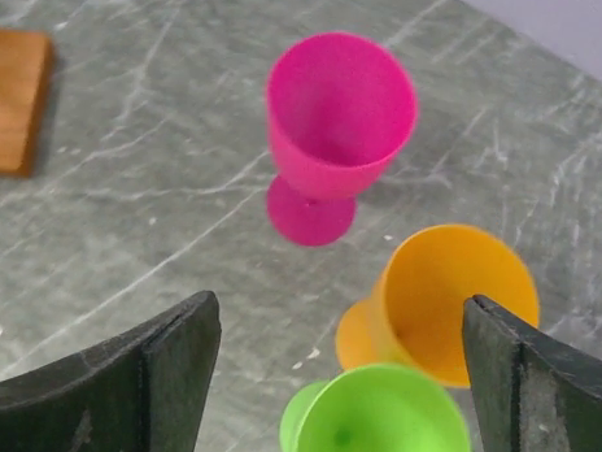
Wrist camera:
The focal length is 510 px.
In the left-right direction, the orange cup is displaced from the claw by 3.4 centimeters right.
Only counting the approach direction, the orange cup is forward of the fingertip plane by 9.5 centimeters.
